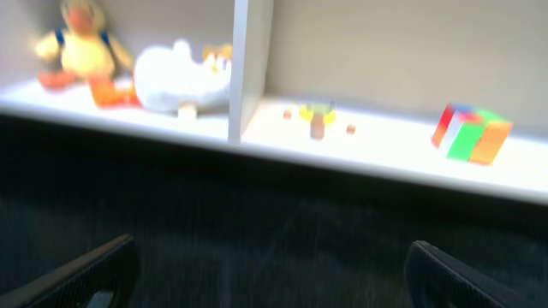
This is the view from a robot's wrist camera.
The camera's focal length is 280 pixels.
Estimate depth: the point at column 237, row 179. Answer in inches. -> About 15.4 inches from the camera.
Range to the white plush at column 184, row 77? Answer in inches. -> The depth is 12.1 inches.
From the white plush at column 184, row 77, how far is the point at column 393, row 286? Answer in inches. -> Around 12.0 inches.
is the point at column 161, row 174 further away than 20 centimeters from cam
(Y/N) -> Y
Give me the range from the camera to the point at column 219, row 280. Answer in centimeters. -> Approximately 25.8 centimeters.
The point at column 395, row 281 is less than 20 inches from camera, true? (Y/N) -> Y
